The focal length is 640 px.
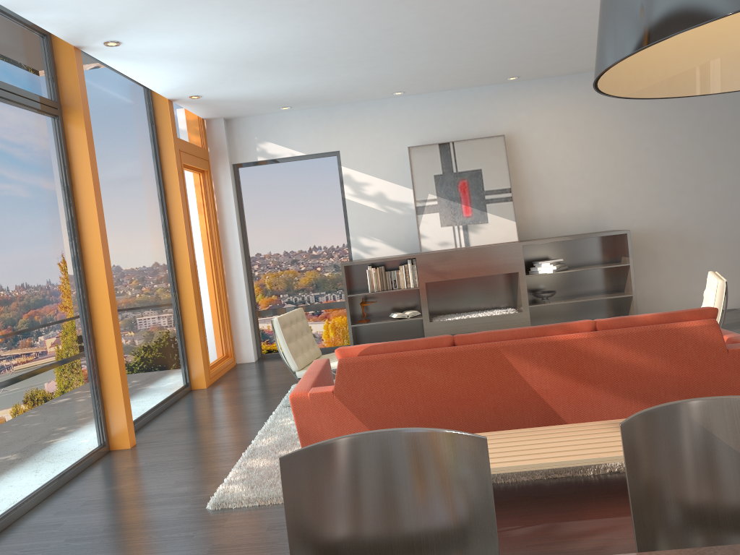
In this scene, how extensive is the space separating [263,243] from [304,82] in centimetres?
239

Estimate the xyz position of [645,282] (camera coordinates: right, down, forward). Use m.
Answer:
(3.49, 0.14, 8.11)

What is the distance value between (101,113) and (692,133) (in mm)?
6790

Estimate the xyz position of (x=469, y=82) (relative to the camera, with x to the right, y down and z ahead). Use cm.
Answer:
(120, -229, 773)

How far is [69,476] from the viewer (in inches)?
175

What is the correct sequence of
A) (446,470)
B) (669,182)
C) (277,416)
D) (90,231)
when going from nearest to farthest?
1. (446,470)
2. (90,231)
3. (277,416)
4. (669,182)

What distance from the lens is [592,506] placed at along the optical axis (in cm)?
315

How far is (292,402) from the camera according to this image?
3.51 meters

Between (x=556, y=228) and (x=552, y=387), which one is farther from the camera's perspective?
(x=556, y=228)

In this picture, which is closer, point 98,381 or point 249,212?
point 98,381

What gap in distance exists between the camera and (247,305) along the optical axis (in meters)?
8.26

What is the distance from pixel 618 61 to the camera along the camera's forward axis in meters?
0.70

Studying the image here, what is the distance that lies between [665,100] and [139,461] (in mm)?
7192

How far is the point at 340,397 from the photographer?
11.5ft

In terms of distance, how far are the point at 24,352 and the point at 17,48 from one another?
212cm

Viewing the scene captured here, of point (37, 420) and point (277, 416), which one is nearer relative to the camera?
point (37, 420)

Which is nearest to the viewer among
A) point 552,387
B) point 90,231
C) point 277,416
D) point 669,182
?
point 552,387

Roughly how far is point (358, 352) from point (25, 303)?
234cm

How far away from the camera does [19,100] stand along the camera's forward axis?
4373 mm

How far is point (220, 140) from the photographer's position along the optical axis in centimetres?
815

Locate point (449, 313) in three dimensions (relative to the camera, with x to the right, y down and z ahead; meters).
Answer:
(0.95, 0.50, 7.59)

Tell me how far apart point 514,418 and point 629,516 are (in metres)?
0.74

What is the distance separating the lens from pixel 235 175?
8.34 meters
